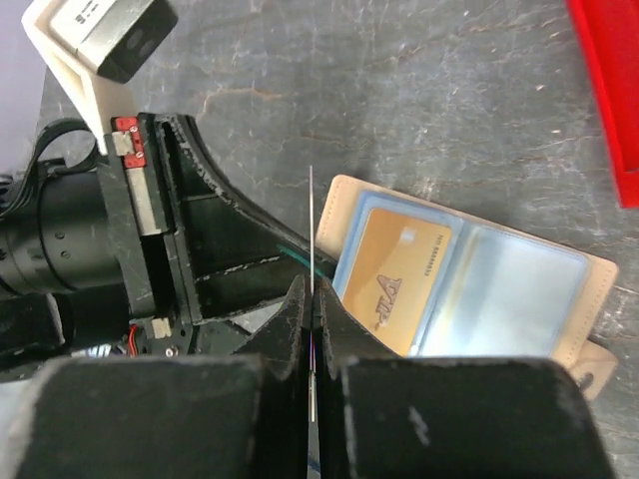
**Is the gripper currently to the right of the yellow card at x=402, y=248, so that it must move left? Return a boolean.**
false

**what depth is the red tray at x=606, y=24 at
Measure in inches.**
6.6 inches

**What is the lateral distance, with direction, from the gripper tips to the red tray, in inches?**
5.0 inches right

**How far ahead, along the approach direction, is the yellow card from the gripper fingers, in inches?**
1.9 inches

